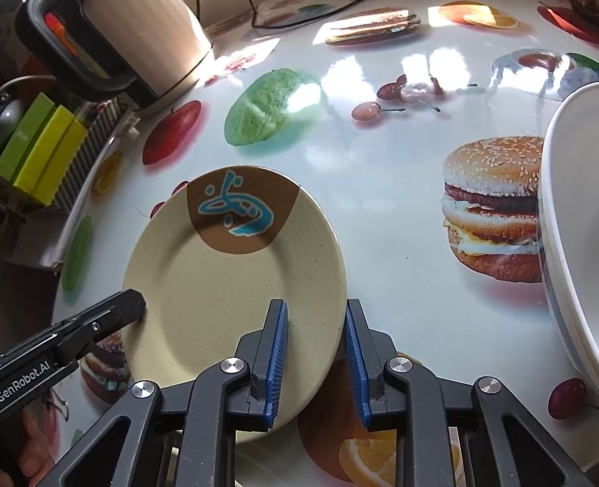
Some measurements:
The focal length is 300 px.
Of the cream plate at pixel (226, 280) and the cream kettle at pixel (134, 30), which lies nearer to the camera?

The cream plate.

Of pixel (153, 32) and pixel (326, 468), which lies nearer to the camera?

Pixel (326, 468).

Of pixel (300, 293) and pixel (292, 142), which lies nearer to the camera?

Pixel (300, 293).

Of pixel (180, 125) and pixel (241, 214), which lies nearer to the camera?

Pixel (241, 214).

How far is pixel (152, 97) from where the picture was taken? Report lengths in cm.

~29 cm.

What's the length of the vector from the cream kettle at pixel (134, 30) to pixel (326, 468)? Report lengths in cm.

~39 cm.

